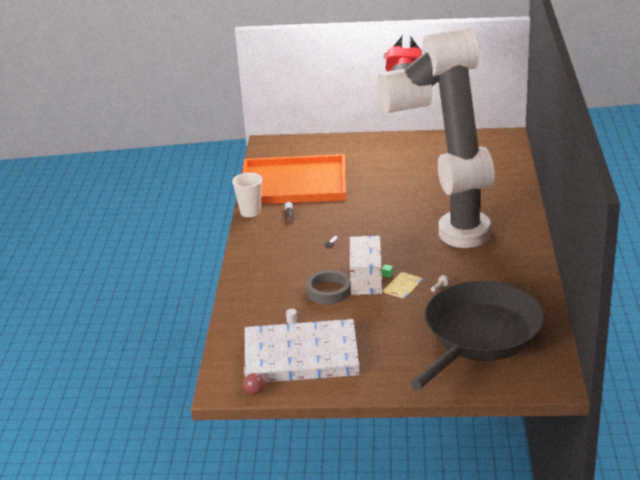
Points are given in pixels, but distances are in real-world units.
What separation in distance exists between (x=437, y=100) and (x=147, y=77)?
6.519 feet

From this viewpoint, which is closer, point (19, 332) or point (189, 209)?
point (19, 332)

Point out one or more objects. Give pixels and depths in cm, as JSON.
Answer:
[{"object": "box", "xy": [365, 265], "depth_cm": 246.2}]

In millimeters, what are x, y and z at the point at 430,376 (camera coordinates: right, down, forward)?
(206, 254, 2150)

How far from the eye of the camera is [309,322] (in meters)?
2.422

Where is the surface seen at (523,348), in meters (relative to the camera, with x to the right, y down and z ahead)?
(0.404, 0.216, 2.294)

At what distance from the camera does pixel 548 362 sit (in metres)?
2.264

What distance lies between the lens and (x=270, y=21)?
15.369ft

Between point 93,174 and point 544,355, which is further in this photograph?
point 93,174

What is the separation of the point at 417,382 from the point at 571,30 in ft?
9.996

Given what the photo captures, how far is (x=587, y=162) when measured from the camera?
211.3 cm

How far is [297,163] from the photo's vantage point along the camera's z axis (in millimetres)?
3011

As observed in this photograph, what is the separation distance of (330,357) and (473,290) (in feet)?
1.194

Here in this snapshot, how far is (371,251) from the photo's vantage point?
98.71 inches

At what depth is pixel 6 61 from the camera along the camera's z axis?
4.682 metres

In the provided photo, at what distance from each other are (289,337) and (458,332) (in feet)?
1.132

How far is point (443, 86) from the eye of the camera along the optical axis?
253.0 cm

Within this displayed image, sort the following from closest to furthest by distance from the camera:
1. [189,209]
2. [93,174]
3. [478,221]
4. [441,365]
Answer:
1. [441,365]
2. [478,221]
3. [189,209]
4. [93,174]
